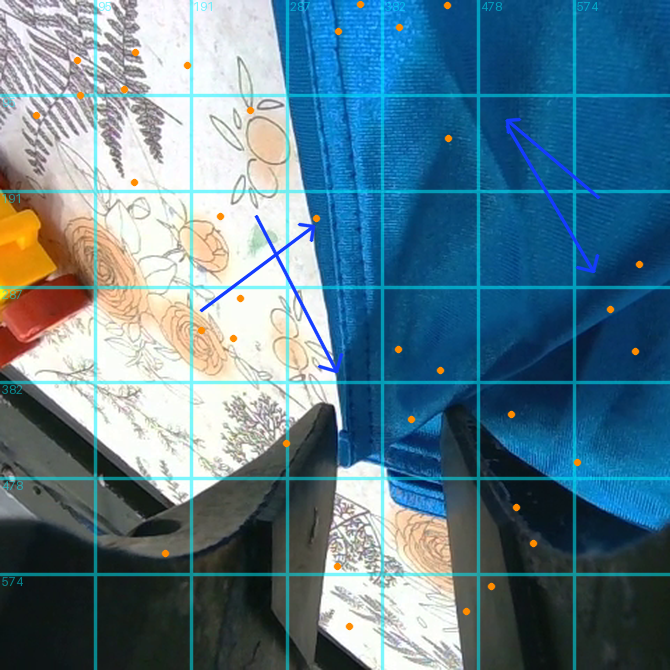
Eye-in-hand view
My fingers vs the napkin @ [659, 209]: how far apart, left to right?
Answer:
right 4.5 centimeters
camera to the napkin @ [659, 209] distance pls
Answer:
9.9 centimeters
